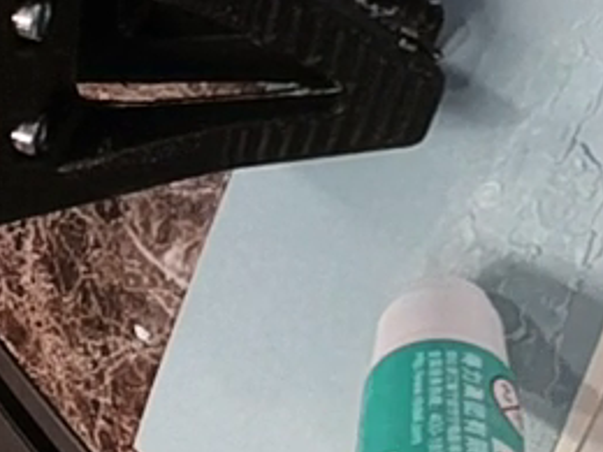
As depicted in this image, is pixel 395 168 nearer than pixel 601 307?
No

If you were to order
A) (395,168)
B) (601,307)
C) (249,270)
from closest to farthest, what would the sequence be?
(601,307) < (395,168) < (249,270)

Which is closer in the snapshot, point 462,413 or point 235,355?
point 462,413

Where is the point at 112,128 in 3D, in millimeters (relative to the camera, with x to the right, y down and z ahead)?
(-31, -15, 125)

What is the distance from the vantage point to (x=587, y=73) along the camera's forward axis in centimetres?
12.6

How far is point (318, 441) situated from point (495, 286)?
0.051 m

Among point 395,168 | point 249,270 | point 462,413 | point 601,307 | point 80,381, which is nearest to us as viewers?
point 462,413

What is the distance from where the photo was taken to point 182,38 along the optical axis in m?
0.146

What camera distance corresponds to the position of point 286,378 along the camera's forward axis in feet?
0.538

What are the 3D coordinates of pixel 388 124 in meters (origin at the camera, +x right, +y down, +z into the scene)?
(0.014, -0.016, 0.126)

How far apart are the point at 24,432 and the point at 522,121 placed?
0.170 meters

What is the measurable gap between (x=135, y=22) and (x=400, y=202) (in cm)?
6.1

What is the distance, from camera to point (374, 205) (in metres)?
0.151

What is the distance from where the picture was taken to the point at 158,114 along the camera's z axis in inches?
4.96

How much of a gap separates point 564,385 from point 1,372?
16.7 centimetres

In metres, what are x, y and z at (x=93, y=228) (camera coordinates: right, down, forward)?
(-0.053, 0.001, 0.199)

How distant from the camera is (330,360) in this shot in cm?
15.8

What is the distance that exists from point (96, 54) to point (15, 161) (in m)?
0.037

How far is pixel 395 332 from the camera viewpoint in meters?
0.116

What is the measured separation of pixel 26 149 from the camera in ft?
0.386

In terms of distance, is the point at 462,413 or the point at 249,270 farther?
the point at 249,270

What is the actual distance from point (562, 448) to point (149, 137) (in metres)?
0.087

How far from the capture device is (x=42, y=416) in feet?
0.710
